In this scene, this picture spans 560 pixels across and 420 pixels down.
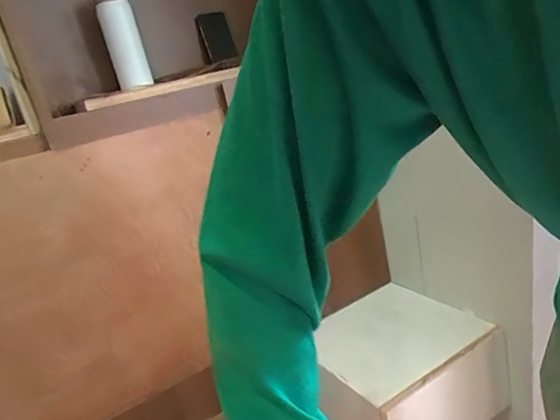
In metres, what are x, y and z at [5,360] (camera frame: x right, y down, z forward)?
(-0.484, 0.267, 0.846)

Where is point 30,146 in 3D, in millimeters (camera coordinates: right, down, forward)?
(-421, -107, 819)

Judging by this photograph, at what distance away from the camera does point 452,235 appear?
1.084m

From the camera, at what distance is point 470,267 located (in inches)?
41.43

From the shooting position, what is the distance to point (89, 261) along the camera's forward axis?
0.894 meters

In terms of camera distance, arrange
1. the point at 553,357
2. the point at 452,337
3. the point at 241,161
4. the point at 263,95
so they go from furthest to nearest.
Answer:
1. the point at 452,337
2. the point at 553,357
3. the point at 241,161
4. the point at 263,95

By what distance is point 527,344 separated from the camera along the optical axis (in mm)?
956

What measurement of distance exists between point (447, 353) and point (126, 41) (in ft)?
3.238

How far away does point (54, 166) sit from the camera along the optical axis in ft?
2.737

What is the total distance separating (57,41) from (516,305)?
1.108 metres

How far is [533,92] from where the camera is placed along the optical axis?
0.673 feet

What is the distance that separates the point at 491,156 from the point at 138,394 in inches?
36.43

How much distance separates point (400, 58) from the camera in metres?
0.238

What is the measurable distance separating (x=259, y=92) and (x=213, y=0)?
1092mm

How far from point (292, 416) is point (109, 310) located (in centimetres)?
67.7

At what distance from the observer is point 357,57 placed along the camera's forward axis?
0.805 feet

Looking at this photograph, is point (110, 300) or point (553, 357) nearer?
point (553, 357)

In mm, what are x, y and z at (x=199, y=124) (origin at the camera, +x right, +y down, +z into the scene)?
(-162, -171, 967)

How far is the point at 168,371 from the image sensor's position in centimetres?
98.0

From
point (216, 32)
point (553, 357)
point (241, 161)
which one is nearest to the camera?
point (241, 161)

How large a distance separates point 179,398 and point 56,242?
421 millimetres

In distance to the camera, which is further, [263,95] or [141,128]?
[141,128]

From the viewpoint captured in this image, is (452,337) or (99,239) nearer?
(99,239)
